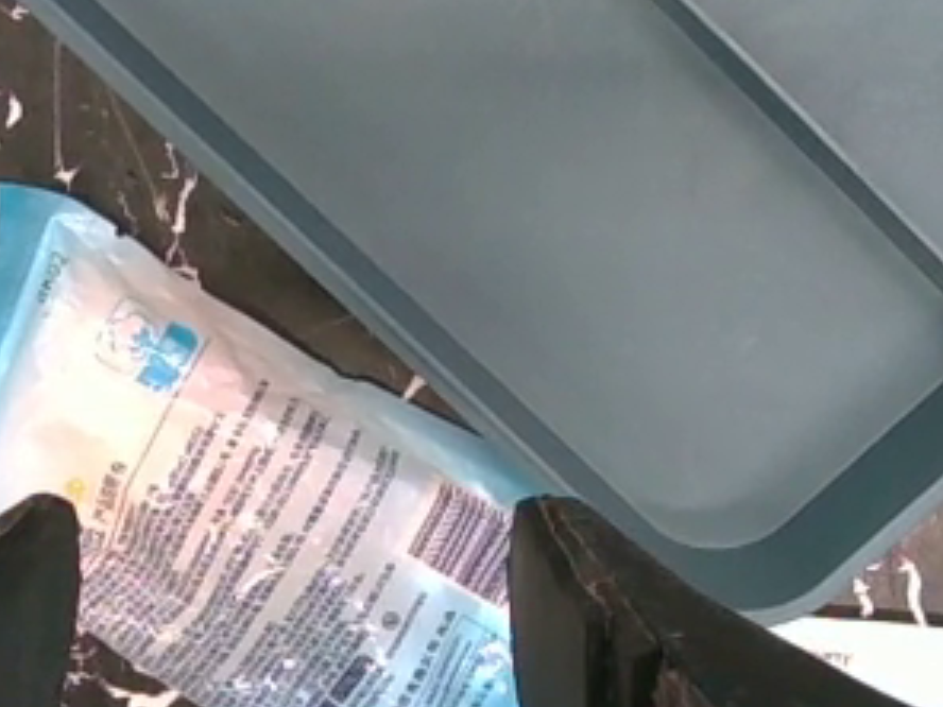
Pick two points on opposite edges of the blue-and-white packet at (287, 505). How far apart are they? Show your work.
True span ~ 7.4 cm
Opposite edges: (175, 696), (362, 381)
Span in the image = sqrt((362 - 175)**2 + (696 - 381)**2) = 366 px
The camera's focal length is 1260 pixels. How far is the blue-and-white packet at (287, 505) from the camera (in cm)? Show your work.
Distance from the camera = focal length * true span / span in the image = 1260 * 7.4 / 366 = 25.5 cm
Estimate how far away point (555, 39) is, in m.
0.235
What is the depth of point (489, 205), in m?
0.243
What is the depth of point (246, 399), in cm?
23.9
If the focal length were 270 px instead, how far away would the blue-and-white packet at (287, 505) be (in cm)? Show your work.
Distance from the camera = focal length * true span / span in the image = 270 * 7.4 / 366 = 5.5 cm
